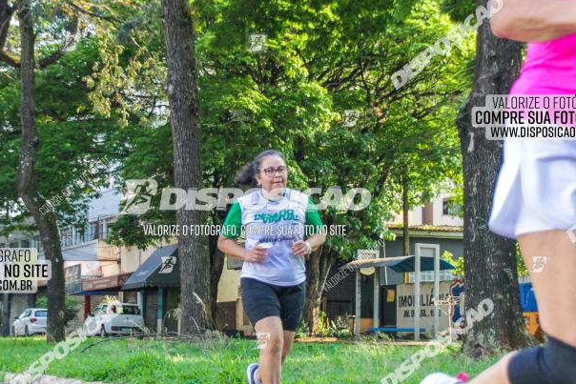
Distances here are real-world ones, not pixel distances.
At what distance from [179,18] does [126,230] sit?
55.3ft

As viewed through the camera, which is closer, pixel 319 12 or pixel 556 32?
pixel 556 32

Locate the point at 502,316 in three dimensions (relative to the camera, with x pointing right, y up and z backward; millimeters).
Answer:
(2291, -1338, -11732)

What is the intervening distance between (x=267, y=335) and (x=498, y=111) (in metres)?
4.32

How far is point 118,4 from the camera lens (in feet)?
73.7

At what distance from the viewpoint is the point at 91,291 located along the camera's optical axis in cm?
5933

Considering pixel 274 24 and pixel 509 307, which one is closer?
pixel 509 307

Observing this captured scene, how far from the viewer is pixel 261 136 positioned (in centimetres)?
2891

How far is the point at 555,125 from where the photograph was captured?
3.00 metres

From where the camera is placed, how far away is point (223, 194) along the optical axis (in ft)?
102

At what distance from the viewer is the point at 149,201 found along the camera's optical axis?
31.2m

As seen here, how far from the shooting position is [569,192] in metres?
2.92

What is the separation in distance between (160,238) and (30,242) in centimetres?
3607

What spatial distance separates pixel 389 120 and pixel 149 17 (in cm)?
1432

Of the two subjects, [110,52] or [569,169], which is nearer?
[569,169]

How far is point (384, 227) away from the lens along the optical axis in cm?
3399

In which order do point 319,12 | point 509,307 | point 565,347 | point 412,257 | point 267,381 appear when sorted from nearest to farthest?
point 565,347, point 267,381, point 509,307, point 319,12, point 412,257

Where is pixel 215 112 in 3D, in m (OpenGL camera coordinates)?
(-1.89, 2.04, -28.21)

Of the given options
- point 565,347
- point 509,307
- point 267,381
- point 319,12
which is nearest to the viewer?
point 565,347

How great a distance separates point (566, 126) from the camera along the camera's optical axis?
2989mm

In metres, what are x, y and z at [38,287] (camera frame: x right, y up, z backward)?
(-13.83, -5.29, -60.12)

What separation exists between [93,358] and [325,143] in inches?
697

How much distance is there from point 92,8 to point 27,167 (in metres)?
3.47
